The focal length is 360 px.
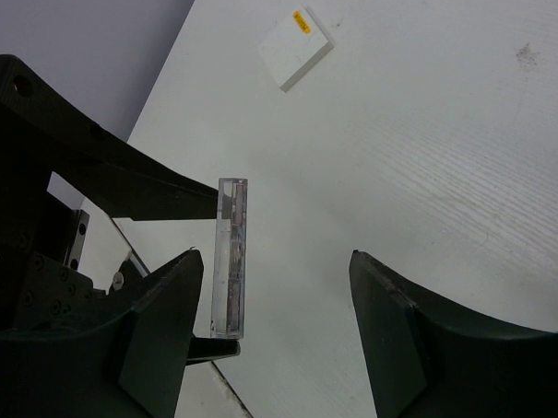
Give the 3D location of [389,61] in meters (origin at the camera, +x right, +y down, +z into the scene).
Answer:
(0.111, -0.149, 0.364)

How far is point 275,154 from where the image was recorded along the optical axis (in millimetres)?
432

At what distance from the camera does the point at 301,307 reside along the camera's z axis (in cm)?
38.3

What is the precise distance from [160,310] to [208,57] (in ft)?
1.649

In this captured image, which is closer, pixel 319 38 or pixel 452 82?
pixel 452 82

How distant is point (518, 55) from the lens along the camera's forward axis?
0.981 ft

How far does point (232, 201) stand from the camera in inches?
6.33

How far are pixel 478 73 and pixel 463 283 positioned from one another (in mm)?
182

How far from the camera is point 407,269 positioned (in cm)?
32.7

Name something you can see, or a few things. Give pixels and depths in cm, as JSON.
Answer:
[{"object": "white square card", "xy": [297, 47], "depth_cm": 42.4}]

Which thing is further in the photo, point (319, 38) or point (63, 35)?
point (63, 35)

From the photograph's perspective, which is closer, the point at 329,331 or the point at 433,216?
the point at 433,216

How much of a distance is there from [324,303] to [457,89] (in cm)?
23.6

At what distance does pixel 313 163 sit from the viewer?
0.400 m

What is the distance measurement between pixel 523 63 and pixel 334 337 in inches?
11.48

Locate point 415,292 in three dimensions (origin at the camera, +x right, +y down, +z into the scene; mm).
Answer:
(36, 22, 96)

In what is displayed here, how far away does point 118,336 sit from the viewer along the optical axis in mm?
74

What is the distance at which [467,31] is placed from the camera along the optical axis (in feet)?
1.066
